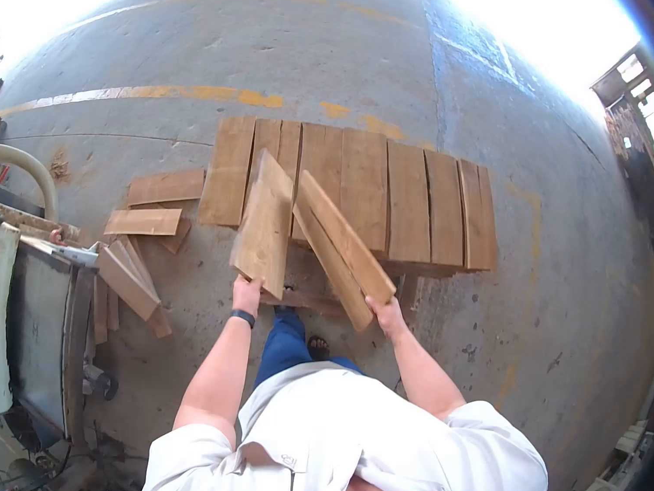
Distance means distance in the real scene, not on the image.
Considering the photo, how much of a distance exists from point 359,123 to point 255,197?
1291 mm

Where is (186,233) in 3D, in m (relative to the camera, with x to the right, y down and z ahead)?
(-0.788, -0.072, 1.367)

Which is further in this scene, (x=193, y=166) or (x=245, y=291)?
(x=193, y=166)

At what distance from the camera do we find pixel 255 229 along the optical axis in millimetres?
679

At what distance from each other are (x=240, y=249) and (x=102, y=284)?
1177mm

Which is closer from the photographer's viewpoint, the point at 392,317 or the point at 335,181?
the point at 392,317

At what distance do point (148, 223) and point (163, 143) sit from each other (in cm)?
60.0

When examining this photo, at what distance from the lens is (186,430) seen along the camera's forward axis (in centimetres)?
26.7

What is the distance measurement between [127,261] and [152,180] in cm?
53.2

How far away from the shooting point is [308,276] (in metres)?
1.434

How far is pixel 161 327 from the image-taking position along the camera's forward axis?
4.107 feet

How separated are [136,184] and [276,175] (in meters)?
1.121

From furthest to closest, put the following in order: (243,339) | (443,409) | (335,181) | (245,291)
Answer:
(335,181) → (245,291) → (243,339) → (443,409)

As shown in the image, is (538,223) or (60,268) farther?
(538,223)

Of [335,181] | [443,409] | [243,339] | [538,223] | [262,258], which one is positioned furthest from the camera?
[538,223]

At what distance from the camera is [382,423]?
0.302m

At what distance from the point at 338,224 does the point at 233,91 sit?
150.1 cm

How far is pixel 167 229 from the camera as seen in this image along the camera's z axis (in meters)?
1.292

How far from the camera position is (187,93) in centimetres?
156.6

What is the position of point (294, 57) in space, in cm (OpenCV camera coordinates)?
(-19.9, -146.9, 171.7)

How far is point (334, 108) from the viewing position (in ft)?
5.530

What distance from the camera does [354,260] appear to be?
715 millimetres

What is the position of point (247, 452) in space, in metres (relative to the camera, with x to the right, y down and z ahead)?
(-0.074, 0.212, 0.206)
